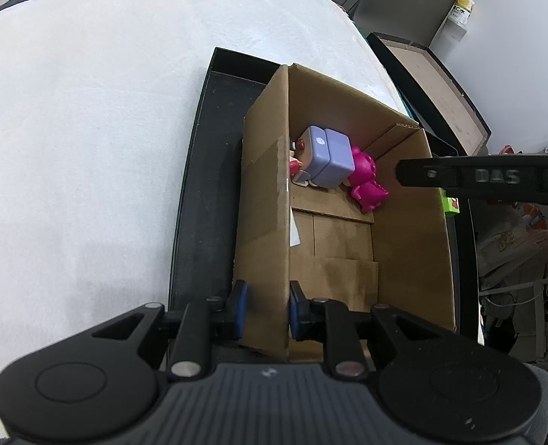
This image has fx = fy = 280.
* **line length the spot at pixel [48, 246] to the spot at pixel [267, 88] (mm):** 220
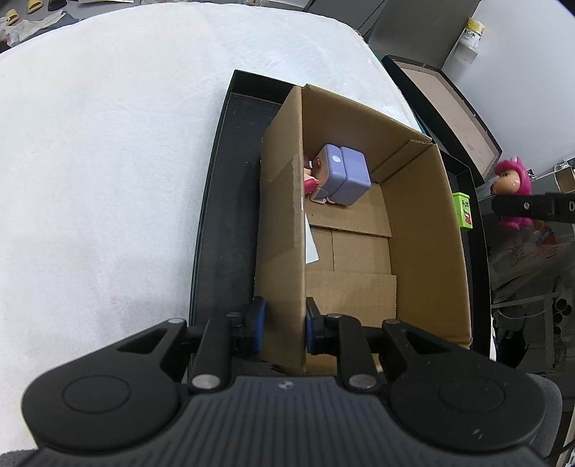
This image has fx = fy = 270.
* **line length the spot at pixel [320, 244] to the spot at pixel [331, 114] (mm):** 125
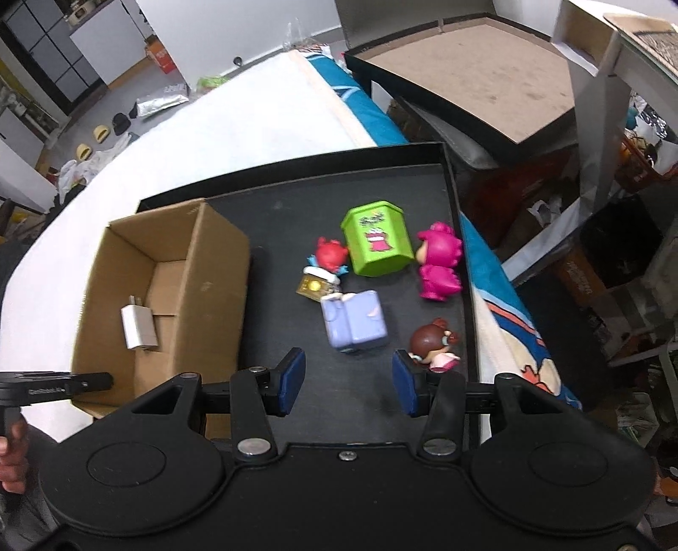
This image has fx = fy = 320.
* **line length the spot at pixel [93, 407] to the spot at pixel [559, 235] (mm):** 757
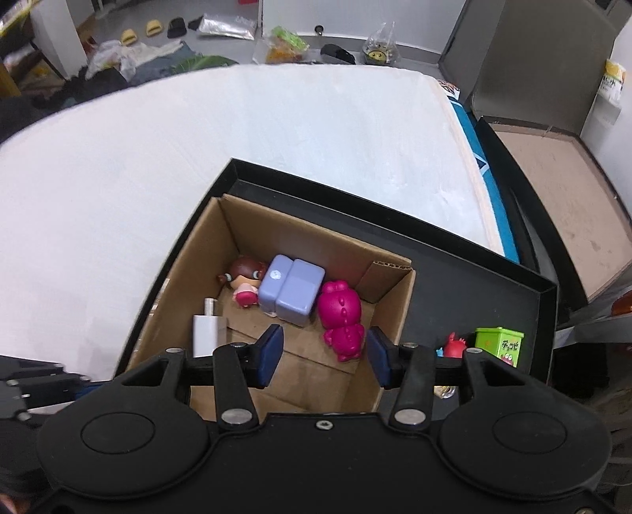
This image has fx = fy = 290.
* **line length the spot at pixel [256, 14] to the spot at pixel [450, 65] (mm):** 1124
